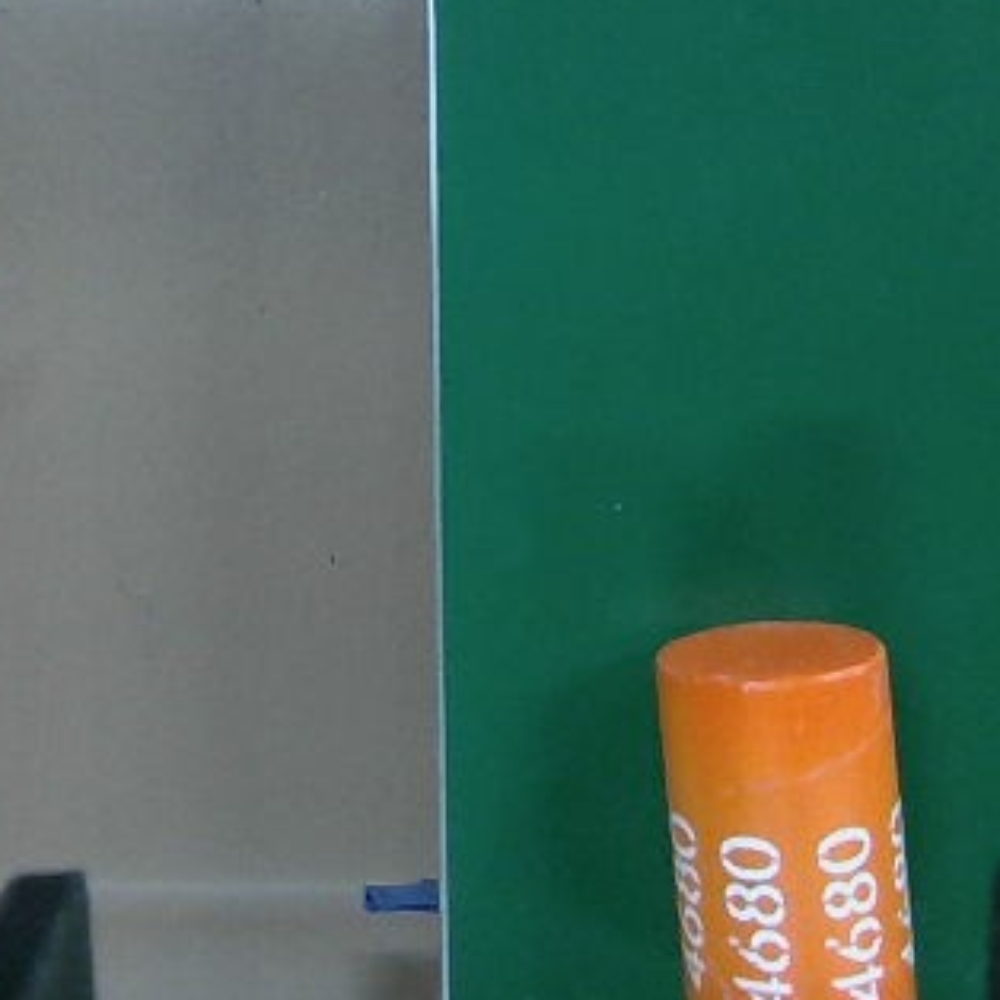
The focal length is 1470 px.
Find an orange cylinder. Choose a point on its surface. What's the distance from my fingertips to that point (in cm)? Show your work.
Where the fingertips would meet: at (535, 913), depth ≈ 16.0 cm
Orange cylinder: at (775, 711), depth ≈ 27.6 cm
Forward = object depth - fingertip depth = 27.6 - 16.0 = 11.6 cm
Right of the fingertips ≈ 5.3 cm
Down from the fingertips ≈ 0.6 cm
Straight-line distance = sqrt(forward^2 + right^2 + down^2) = sqrt(11.6^2 + 5.3^2 + 0.6^2) = 12.8 cm
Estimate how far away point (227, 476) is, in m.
0.39
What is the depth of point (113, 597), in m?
0.39
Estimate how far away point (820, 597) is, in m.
0.32
